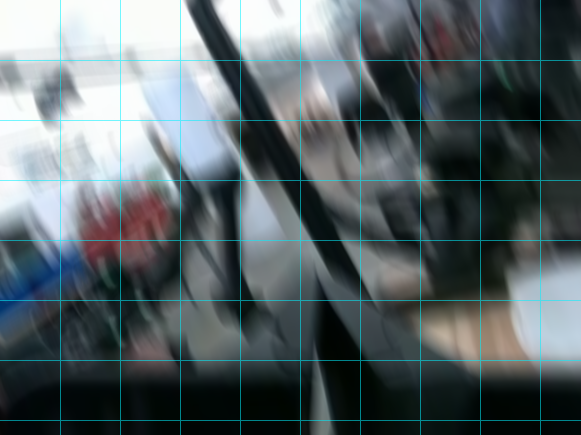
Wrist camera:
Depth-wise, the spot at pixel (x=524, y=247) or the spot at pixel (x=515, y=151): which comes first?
I'd say the spot at pixel (x=515, y=151).
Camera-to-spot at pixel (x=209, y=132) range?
Close to 4.03 m.
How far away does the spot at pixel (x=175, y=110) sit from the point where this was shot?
3.91 m or so.
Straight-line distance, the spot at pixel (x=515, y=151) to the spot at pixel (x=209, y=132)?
Around 3.90 m, point to point.
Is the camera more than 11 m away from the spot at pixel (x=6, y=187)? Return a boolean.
False
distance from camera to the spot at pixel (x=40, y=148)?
4.64 m or so.
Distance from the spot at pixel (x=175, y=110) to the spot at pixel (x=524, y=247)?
Just about 3.78 m.
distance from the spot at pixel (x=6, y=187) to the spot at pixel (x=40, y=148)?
Roughly 0.59 m.
